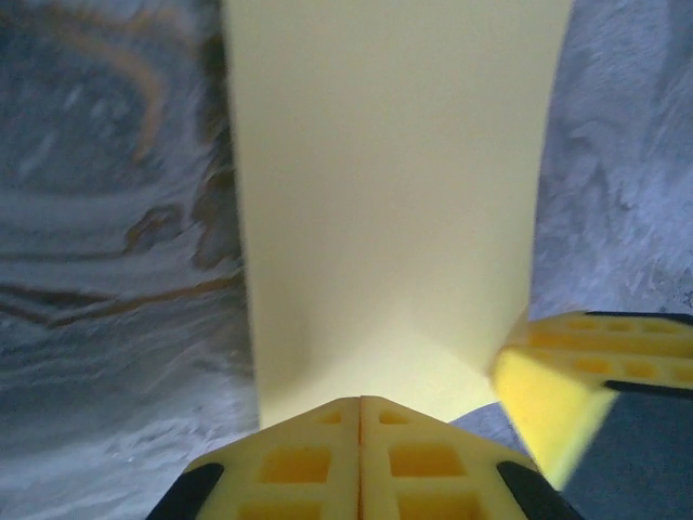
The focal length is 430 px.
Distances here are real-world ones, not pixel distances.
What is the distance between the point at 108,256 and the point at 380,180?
57 mm

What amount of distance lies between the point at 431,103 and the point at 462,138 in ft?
0.056

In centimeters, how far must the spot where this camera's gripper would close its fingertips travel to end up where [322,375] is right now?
2.3

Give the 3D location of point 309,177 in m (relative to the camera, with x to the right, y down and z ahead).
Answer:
(-0.008, -0.016, 0.083)

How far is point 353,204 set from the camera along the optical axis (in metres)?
0.094

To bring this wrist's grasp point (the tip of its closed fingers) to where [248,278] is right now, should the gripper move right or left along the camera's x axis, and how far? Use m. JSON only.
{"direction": "left", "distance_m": 0.022}

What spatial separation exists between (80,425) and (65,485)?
1.5 centimetres

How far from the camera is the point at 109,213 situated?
0.204ft

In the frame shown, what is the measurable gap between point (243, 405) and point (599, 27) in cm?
14.7

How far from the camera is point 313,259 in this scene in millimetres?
94

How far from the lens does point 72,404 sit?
2.86 inches

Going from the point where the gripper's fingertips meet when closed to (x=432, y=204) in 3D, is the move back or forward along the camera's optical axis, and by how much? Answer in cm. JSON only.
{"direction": "forward", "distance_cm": 1.9}

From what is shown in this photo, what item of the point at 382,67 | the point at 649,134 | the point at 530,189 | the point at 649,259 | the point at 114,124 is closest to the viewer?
the point at 114,124

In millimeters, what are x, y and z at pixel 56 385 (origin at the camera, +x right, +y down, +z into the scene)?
(-49, 20, 69)

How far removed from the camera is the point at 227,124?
6.8 cm

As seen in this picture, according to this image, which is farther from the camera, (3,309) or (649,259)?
(649,259)

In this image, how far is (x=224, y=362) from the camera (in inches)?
3.59

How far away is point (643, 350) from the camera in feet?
0.435

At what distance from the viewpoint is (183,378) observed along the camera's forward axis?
86 mm

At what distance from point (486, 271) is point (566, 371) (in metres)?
0.040

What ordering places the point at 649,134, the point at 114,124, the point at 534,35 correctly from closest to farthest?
the point at 114,124 → the point at 534,35 → the point at 649,134

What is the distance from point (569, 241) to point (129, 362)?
187mm

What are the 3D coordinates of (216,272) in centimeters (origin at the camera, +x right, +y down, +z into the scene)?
(-2.5, 0.2, 7.9)

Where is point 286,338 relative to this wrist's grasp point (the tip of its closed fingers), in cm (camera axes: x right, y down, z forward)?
(-1.7, -1.7, 0.7)

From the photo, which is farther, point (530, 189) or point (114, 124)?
point (530, 189)

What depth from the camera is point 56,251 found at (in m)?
0.060

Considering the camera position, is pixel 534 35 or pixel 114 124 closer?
pixel 114 124
